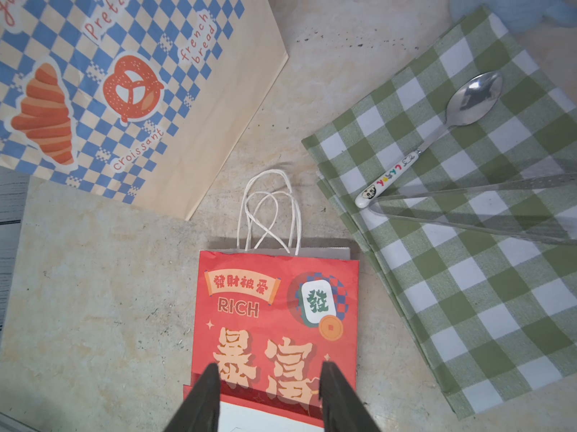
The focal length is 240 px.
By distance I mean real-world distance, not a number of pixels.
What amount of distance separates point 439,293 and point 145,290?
0.402 m

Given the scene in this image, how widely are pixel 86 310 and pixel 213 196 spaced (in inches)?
12.15

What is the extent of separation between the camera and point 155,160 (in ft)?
0.877

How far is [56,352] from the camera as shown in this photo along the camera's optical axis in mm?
402

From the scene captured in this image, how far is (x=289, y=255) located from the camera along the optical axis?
30.1 centimetres

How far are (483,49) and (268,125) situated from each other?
0.240 metres

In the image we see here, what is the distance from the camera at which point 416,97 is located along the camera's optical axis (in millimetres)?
284

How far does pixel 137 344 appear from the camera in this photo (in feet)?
1.177

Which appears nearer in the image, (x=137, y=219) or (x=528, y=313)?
(x=528, y=313)

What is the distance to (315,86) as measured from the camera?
0.340 metres

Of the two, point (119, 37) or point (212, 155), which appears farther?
point (212, 155)

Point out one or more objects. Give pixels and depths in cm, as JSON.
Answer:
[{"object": "spoon", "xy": [470, 101], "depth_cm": 26.6}]

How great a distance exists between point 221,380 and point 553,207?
0.384m

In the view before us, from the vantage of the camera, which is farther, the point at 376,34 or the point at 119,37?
the point at 376,34

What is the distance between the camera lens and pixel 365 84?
32.1 cm

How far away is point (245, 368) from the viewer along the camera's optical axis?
0.926 feet

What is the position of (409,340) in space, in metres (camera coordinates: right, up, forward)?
(0.128, -0.124, 0.262)

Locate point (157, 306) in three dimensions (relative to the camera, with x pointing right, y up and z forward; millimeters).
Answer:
(-206, -133, 359)
